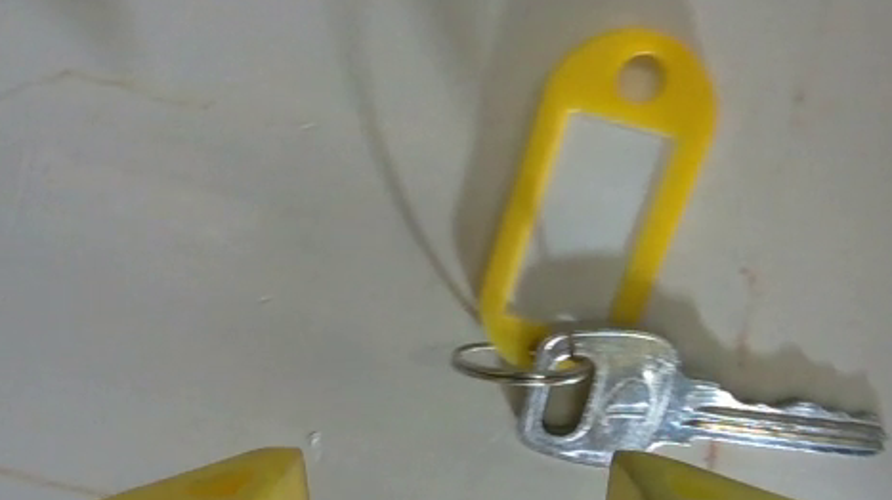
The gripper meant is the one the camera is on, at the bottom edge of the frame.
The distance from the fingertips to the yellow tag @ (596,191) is 4.2 centimeters.
